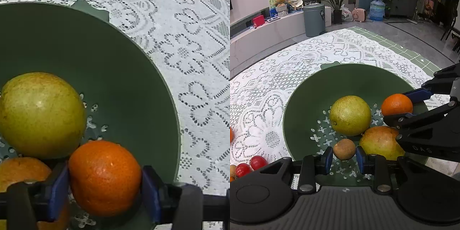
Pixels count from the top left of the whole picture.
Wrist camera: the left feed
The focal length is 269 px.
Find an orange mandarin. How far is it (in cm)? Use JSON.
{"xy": [104, 174], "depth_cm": 13.0}
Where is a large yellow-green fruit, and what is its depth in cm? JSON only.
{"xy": [40, 114], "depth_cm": 17.3}
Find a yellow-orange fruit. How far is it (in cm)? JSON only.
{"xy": [16, 171], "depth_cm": 15.7}
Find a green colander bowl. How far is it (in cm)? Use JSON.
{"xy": [145, 67], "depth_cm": 18.7}
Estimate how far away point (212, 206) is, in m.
0.083
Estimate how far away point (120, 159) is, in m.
0.135
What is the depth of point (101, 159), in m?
0.134
